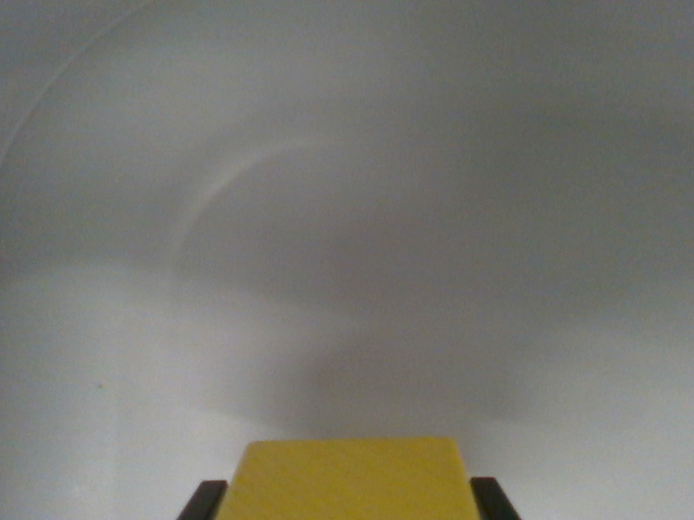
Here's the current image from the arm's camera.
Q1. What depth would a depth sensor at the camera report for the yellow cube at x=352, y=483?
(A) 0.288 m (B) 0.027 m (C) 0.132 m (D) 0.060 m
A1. C

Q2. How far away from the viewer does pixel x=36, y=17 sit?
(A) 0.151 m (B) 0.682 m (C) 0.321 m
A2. A

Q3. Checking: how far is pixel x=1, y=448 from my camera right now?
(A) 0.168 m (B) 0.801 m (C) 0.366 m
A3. A

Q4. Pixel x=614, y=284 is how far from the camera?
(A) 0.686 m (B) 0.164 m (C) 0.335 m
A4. B

